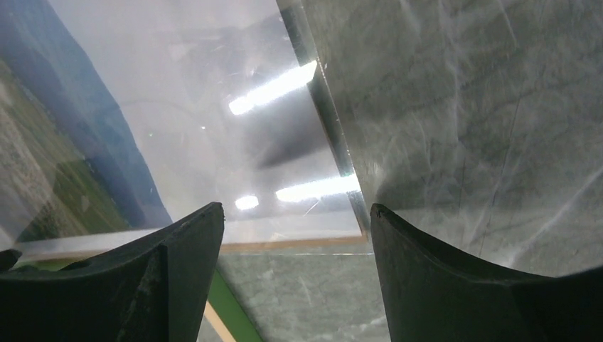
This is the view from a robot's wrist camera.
Operator: Compare the depth of pixel 517,177 and pixel 213,116; which is closer to the camera?
Robot: pixel 517,177
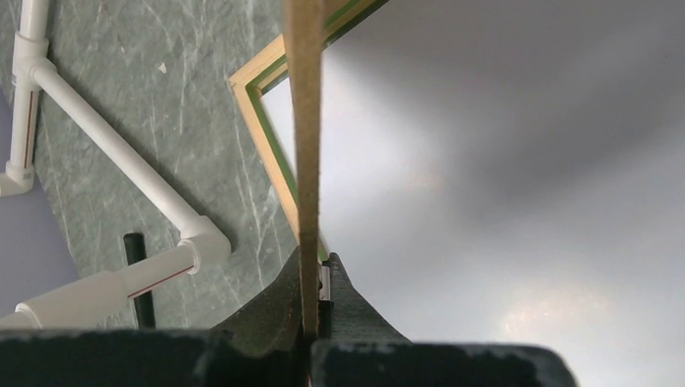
Operator: Compare the depth of pixel 237,269 and pixel 56,258; which is closer to the camera?
Robot: pixel 237,269
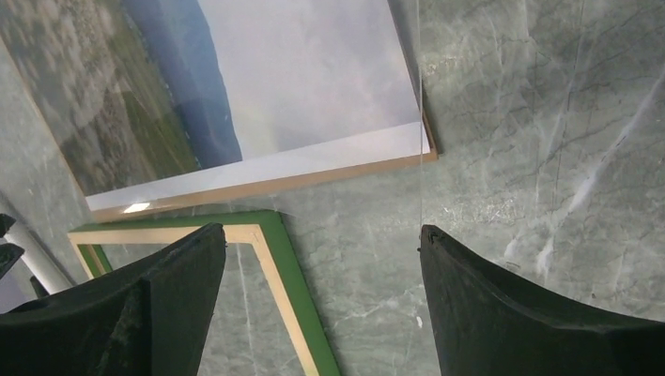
Operator: Compare the depth of pixel 112,337 and pixel 557,142; which is closer to the camera?
Robot: pixel 112,337
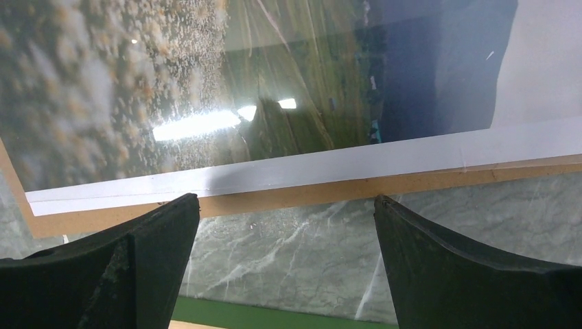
Operator: Compare the depth of pixel 484,308 and pixel 234,260; which is closer to the camera?
Robot: pixel 484,308
